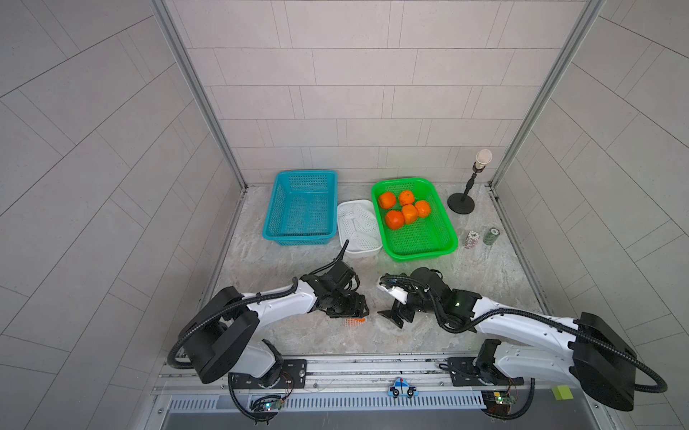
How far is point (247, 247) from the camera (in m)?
1.003
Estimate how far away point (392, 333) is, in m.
0.815
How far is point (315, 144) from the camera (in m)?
1.101
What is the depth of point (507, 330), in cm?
51.4
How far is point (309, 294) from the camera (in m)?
0.591
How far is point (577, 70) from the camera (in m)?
0.793
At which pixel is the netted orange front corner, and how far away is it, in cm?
(423, 208), 105.7 cm
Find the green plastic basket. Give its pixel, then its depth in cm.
(414, 223), 107.6 cm
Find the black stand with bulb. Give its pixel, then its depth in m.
(462, 204), 1.140 m
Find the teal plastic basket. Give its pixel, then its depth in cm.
(302, 209), 112.5 cm
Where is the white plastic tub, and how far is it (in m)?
(357, 219), 1.004 m
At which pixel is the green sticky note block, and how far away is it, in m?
(560, 392), 0.688 m
